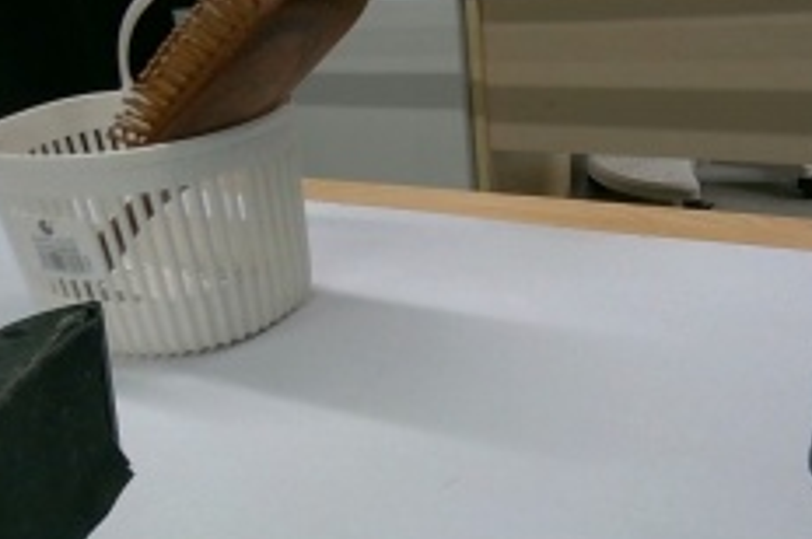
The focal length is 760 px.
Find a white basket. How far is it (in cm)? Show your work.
Pixel: (155, 229)
Endpoints: (13, 239), (301, 203)
Size in the image = √((301 - 13)² + (239 - 203)²) = 290 px
Actual size ≈ 13.0 cm
Distance = focal length · actual size / size in the image = 760 · 13.0 / 290 = 34.1 cm
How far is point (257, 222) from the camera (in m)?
0.34
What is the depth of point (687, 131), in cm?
139.3
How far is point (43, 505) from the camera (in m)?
0.08
